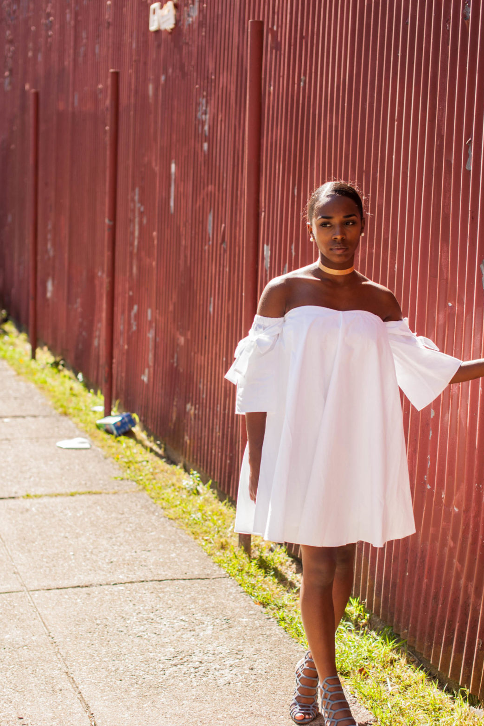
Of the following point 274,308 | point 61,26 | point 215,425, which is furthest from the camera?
point 61,26

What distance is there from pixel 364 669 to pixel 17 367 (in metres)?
6.64

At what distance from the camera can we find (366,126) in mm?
4186

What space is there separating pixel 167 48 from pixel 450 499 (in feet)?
13.7

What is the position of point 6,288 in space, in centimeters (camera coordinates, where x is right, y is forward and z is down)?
(-284, 1255, -90)

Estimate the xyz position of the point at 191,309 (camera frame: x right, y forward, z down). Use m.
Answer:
(-0.31, 6.35, -0.32)

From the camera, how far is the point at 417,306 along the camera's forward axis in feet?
12.6

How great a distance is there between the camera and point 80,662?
375cm

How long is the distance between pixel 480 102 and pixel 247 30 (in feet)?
7.83

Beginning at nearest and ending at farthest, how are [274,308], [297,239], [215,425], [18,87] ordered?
[274,308] < [297,239] < [215,425] < [18,87]

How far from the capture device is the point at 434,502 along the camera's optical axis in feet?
12.1

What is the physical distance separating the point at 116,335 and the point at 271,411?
4829 mm

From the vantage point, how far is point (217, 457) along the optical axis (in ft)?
19.4

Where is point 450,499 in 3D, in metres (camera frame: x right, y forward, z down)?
(0.73, 3.60, 0.48)

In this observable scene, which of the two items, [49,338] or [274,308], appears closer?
[274,308]

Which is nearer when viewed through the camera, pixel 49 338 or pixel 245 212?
pixel 245 212

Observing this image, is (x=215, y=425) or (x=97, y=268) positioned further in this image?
(x=97, y=268)

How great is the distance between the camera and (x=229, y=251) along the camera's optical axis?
575 centimetres

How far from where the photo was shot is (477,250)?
3429 mm

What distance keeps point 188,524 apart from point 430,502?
198 cm

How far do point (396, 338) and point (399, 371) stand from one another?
134mm

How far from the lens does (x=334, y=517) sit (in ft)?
10.4

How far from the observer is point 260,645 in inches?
155
